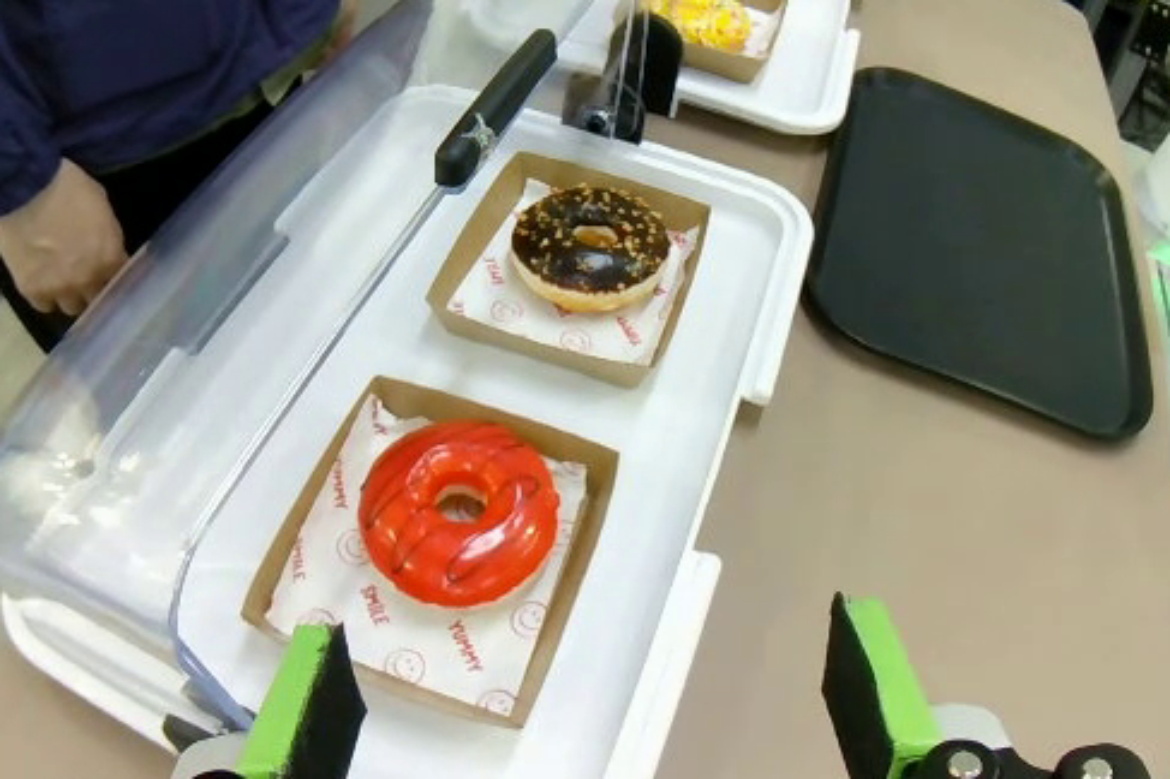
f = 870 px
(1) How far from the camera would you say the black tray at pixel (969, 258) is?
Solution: I'd say 0.564 metres.
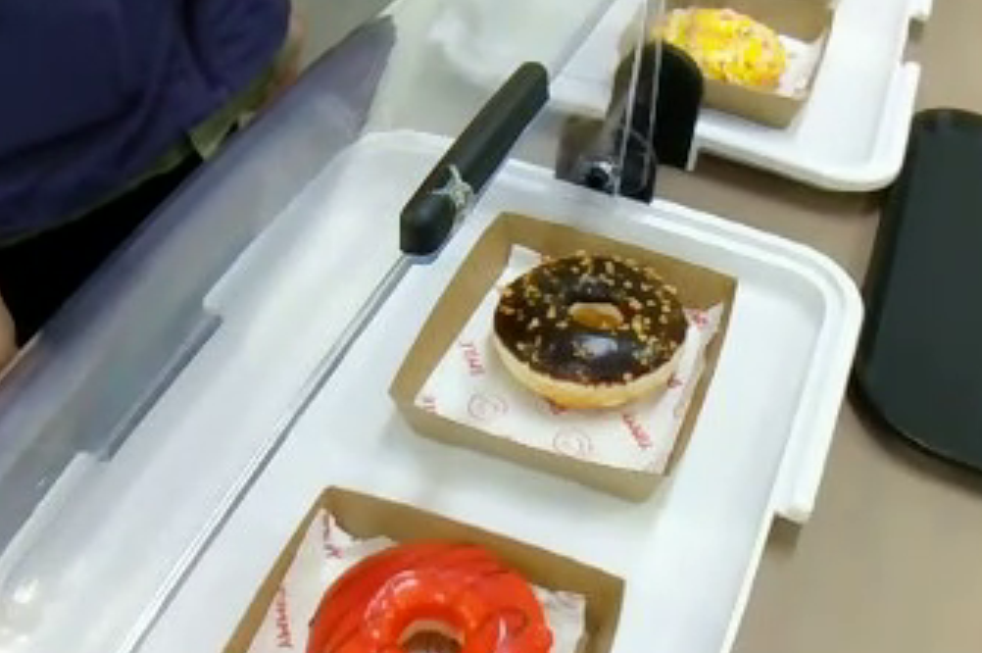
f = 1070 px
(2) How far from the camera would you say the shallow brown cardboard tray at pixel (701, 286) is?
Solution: I'd say 0.534 metres.
